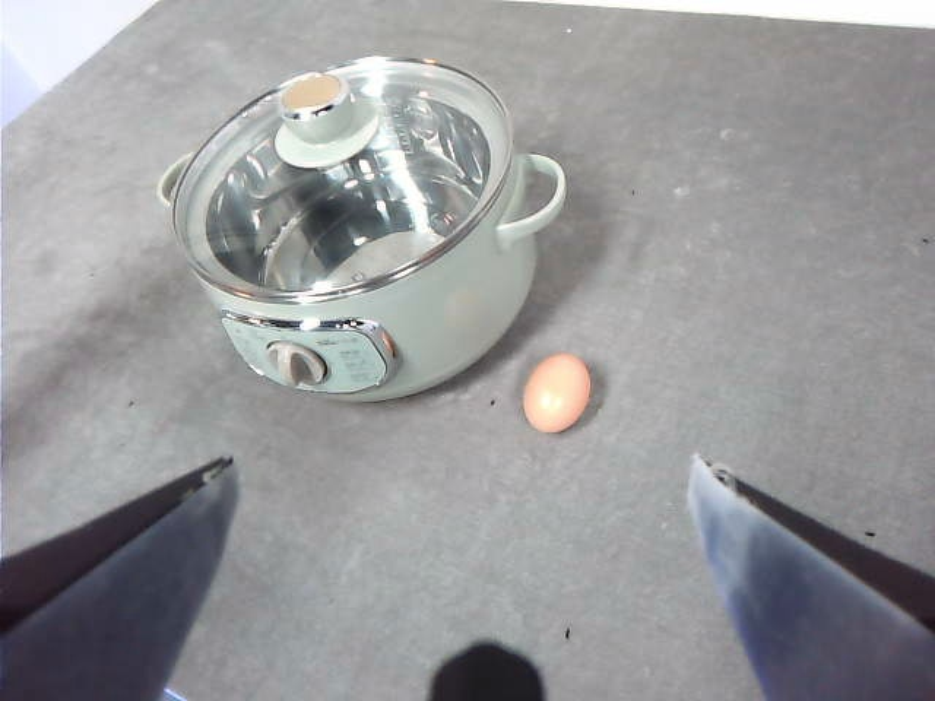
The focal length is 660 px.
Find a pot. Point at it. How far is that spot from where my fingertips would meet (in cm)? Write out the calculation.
Where the fingertips would meet: at (478, 475), depth ≈ 13.4 cm
Pot: at (440, 313), depth ≈ 41.8 cm
Ahead = object depth − fingertip depth = 41.8 − 13.4 = 28.4 cm
Right of the fingertips ≈ -2.5 cm
Down from the fingertips ≈ -4.9 cm
Distance = √(ahead² + right² + down²) = √(28.4² + (-2.5)² + (-4.9)²) = 28.9 cm
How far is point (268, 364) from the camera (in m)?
0.435
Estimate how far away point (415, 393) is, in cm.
49.6
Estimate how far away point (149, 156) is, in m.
0.731
